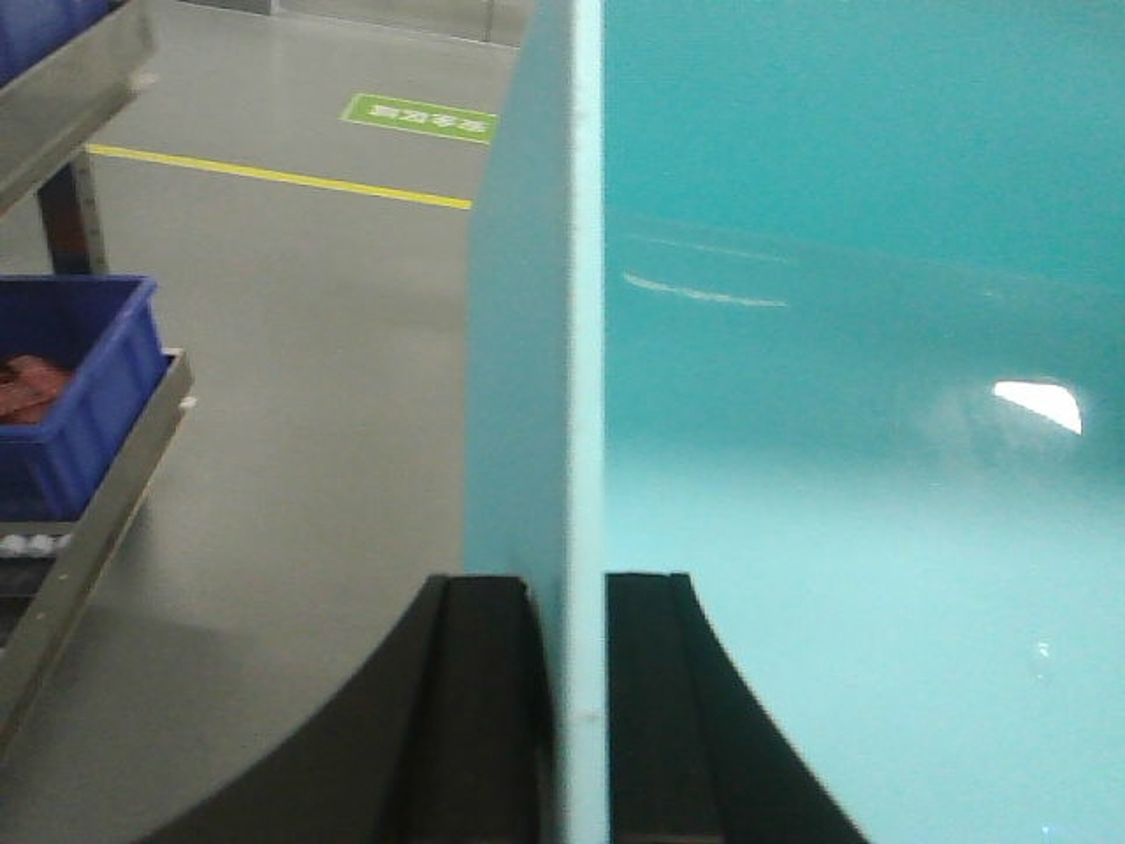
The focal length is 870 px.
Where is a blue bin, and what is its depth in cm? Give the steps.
Pixel: (92, 326)
Endpoints: (83, 278), (83, 509)
Size in pixels = 509 - 278 = 231 px
Actual size: about 40.9 cm
Distance from the camera = focal length * actual size / size in pixels = 870 * 40.9 / 231 = 154.0 cm
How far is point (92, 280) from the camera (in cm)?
153.2
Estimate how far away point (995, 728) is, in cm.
21.6
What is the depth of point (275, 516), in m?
1.527
